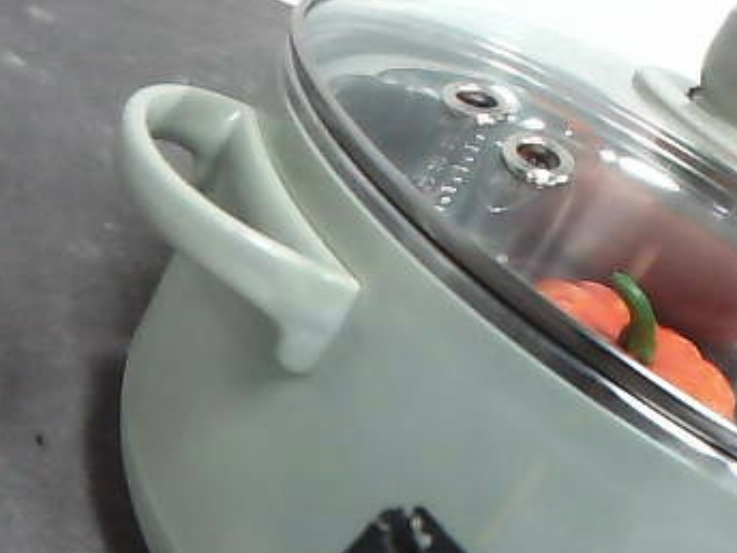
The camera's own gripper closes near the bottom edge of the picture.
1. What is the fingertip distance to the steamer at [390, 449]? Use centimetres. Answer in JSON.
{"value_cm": 5.9}
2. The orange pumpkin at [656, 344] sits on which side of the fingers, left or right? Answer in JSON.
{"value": "right"}
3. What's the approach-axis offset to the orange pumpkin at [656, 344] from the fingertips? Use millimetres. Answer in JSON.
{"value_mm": 158}
